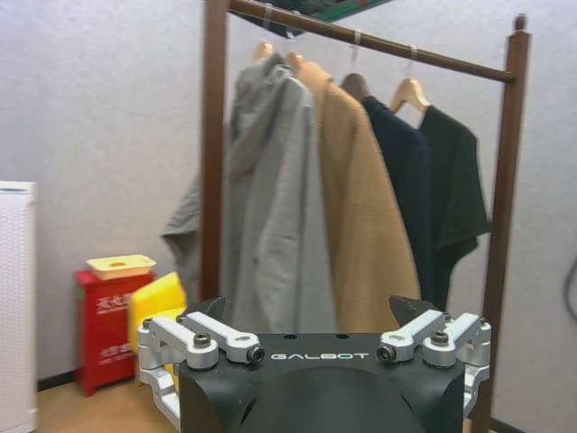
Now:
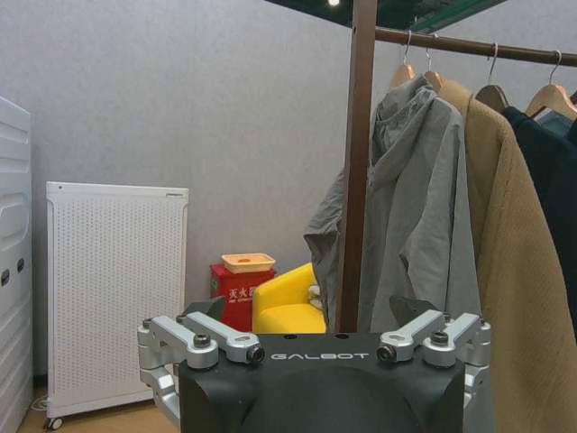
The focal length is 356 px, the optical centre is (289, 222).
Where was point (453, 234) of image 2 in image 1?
[304, 233]
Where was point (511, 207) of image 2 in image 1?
[366, 201]
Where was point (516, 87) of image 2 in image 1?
[387, 87]
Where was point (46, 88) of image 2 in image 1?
out of view
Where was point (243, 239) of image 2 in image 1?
[116, 240]
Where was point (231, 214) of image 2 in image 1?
[99, 211]
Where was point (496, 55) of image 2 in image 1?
[359, 43]
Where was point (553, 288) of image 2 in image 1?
[406, 286]
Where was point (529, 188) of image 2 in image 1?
[383, 181]
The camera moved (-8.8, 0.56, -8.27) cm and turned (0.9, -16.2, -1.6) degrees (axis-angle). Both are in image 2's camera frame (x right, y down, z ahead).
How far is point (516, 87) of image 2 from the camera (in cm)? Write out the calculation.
Match in image 1: (387, 87)
Lens distortion: small
Without the rotation = (387, 87) rotated by (-0.9, 16.2, 1.6) degrees = (511, 81)
Shift in y = 81 − 87 = -6 px, too small to triangulate
Depth ≈ 190.2 cm
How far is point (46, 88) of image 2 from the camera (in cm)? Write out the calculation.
Match in image 1: out of view, so can't triangulate
Depth ≈ 167.0 cm
